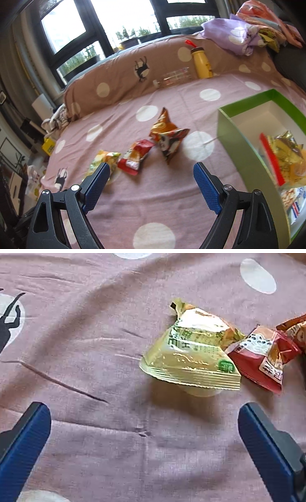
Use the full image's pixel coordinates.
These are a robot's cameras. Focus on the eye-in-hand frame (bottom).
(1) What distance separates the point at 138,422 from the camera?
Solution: 19.2 cm
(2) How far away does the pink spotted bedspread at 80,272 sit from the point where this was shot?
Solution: 24.0 cm
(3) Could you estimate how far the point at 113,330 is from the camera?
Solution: 22.2 cm
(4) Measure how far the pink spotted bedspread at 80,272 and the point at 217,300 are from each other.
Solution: 15.8 cm
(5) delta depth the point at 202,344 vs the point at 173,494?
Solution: 3.4 cm
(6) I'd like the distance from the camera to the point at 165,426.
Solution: 19.7 cm
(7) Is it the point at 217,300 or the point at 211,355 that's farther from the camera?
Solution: the point at 217,300
